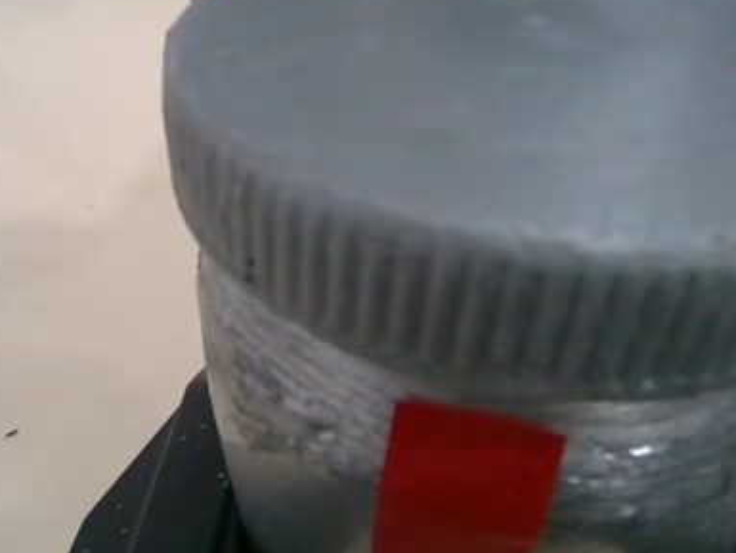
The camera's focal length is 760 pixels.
Estimate how far from the lens the surface at (x=239, y=502) is.
Answer:
0.063 m.
Guess how far the surface at (x=178, y=519) is from the lens.
Answer:
0.061 m.
what depth is the surface at (x=496, y=465) at
Answer:
0.054 m.
Estimate the distance between the camera and the surface at (x=127, y=511).
Answer:
0.063 m.
